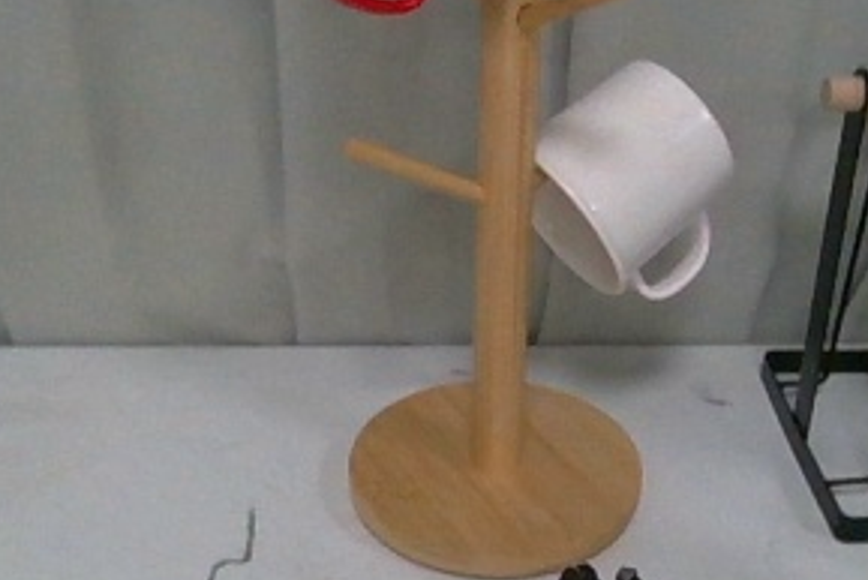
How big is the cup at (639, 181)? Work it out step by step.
True size ≈ 8.2 cm
Opposite edges: (562, 259), (708, 112)
Apparent size = √((708 - 562)² + (259 - 112)²) = 207 px
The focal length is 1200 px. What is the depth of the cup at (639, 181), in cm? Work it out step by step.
Distance = focal length · true size / apparent size = 1200 · 8.2 / 207 = 47.5 cm
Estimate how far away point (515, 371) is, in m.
0.486
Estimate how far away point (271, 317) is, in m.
0.603
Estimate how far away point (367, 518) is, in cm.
49.2
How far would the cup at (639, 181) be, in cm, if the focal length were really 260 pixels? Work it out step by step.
Distance = focal length · true size / apparent size = 260 · 8.2 / 207 = 10.3 cm
